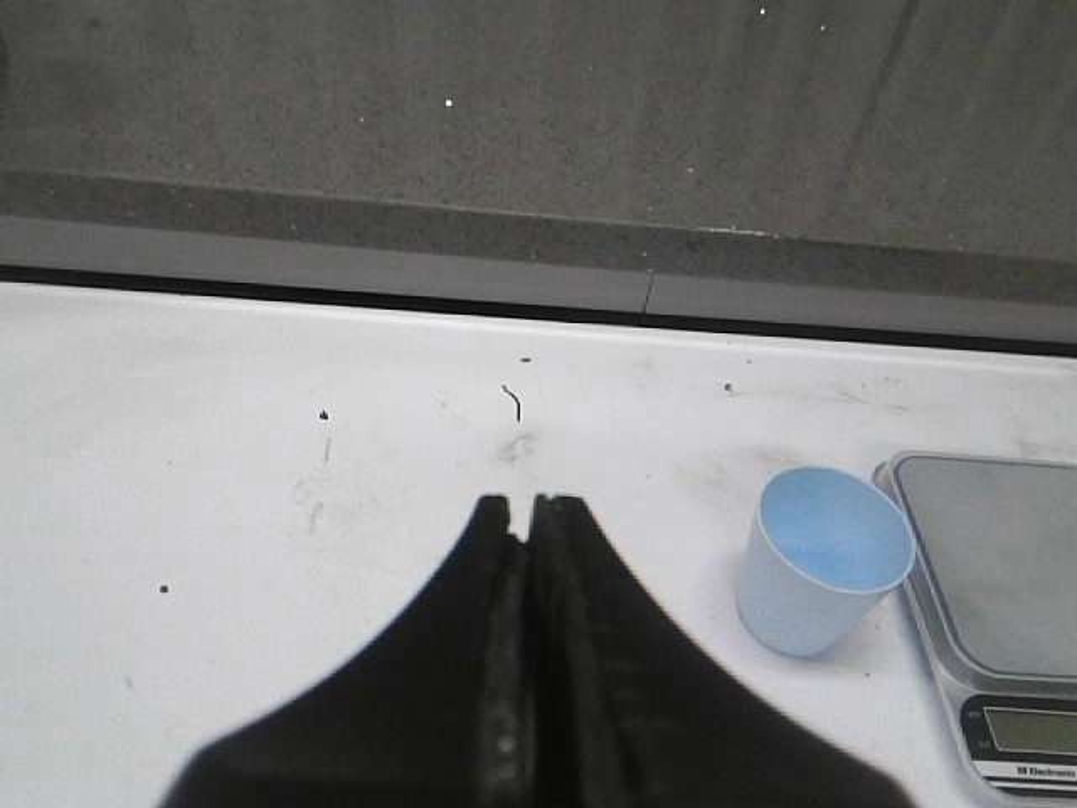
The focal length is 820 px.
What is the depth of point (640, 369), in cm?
59.7
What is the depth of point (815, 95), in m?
0.745
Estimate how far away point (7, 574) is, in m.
0.435
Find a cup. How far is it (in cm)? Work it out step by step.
Position in the image: (832, 546)
Opposite edges: (795, 655), (854, 476)
Apparent size = √((854 - 795)² + (655 - 476)²) = 188 px
True size ≈ 9.9 cm
Distance = focal length · true size / apparent size = 820 · 9.9 / 188 = 43.2 cm
